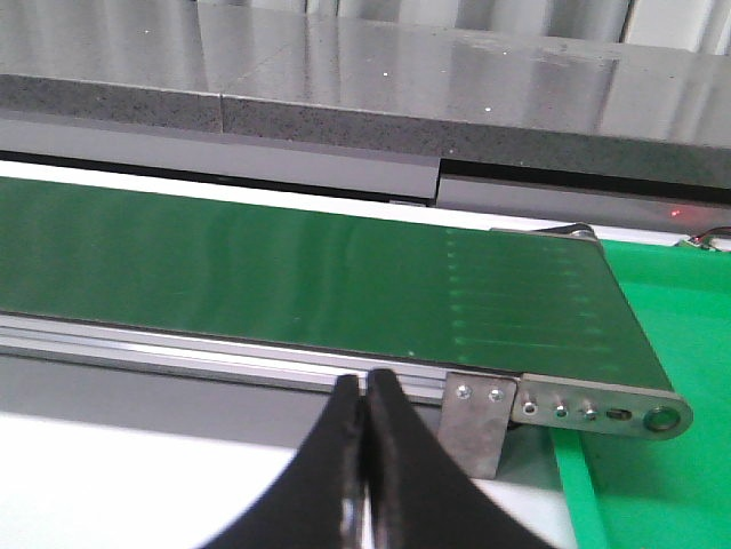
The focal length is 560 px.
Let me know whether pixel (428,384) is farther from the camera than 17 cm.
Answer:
Yes
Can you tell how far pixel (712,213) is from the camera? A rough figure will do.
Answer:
57 cm
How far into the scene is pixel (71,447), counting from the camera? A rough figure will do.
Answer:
30 cm
